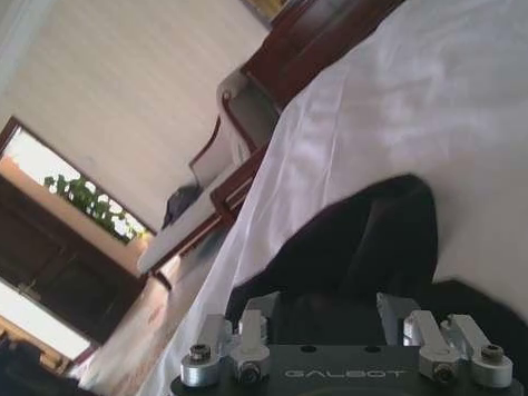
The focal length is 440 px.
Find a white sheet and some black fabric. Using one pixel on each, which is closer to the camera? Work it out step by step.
White sheet: pixel (510, 87), depth: about 45.6 cm
Black fabric: pixel (184, 196), depth: about 386.9 cm
Compare the depths: 45.6 < 386.9
Answer: white sheet
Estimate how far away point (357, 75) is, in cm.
105.9
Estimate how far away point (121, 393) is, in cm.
284.2
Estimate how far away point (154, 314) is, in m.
3.749
